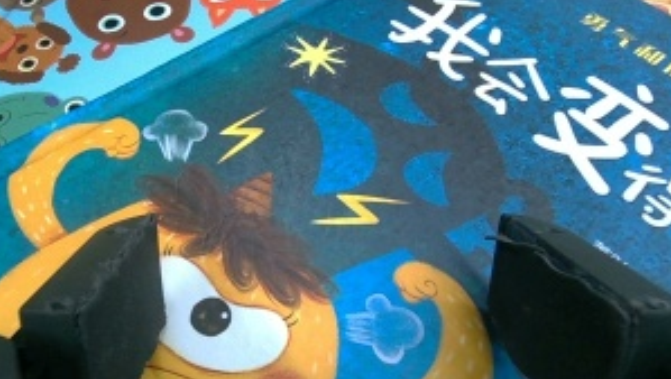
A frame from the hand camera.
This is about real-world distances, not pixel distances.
Operator: What's the distance between the spot at pixel (187, 234) and the spot at pixel (331, 133)? Reply in plain English.
Robot: It's about 0.046 m.
Operator: I'm trying to figure out if the blue cover at (438, 93) or the spot at pixel (187, 234) is closer to the camera. Which? Reply in plain English.
Robot: The spot at pixel (187, 234) is closest.
Operator: Estimate the camera's range to the spot at pixel (331, 133). Reply in plain English.
Robot: I'd estimate 0.130 m.
Operator: How far back from the spot at pixel (299, 185) is the spot at pixel (344, 59) along the optical axis? Reply in plain English.
Robot: About 0.026 m.
Operator: The spot at pixel (306, 162) — depth? Reply in plain English.
Robot: I'd estimate 0.124 m.
Operator: Please identify which of the spot at pixel (553, 315) and the spot at pixel (458, 119) is nearest the camera. Reply in plain English.
Robot: The spot at pixel (553, 315) is the nearer one.
Operator: What distance is there between the spot at pixel (344, 59) and the blue cover at (438, 93)? Reply in plain English.
Robot: Around 0.029 m.
